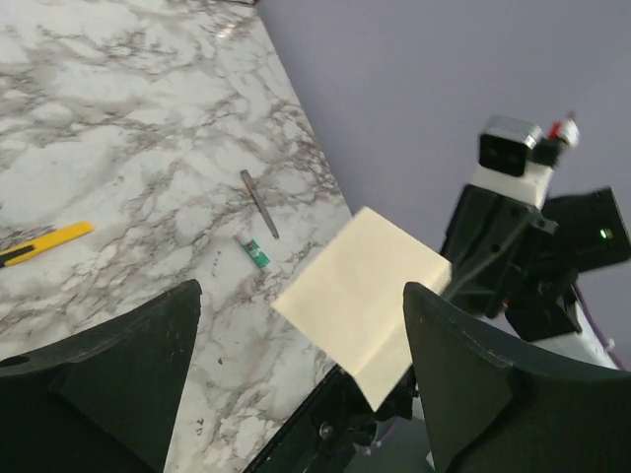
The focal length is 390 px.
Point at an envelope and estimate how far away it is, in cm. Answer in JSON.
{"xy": [345, 301], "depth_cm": 25.7}
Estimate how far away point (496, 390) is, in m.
0.073
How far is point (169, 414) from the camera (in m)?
0.117
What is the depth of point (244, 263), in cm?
61.2
